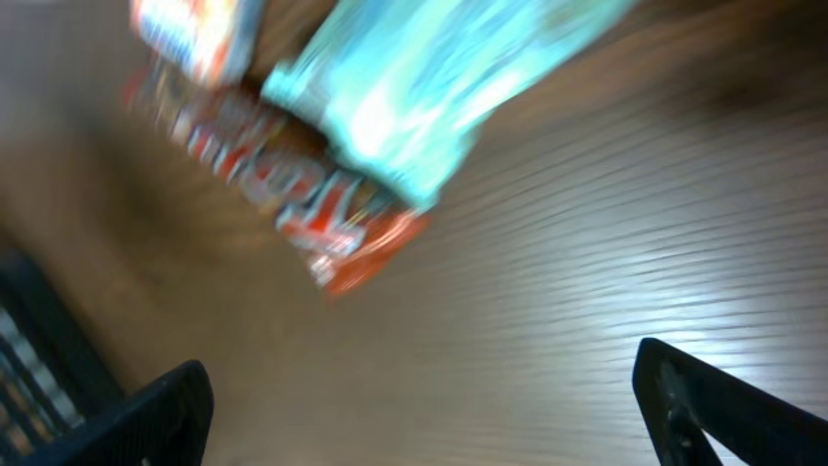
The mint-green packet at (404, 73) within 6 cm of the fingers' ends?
No.
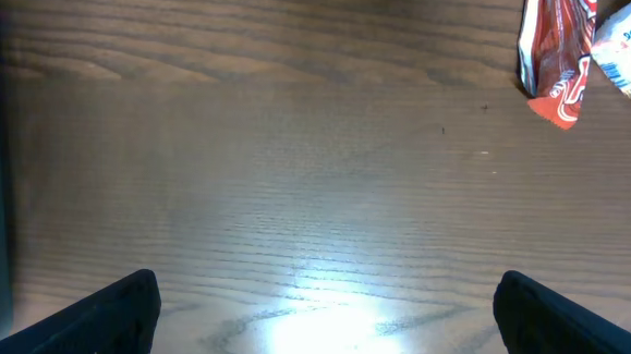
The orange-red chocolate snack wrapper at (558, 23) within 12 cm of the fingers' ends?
No.
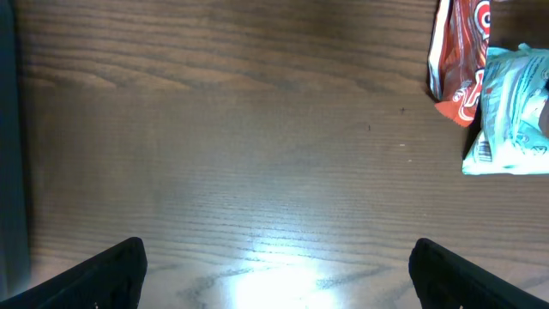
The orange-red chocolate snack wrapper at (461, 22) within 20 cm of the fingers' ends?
No.
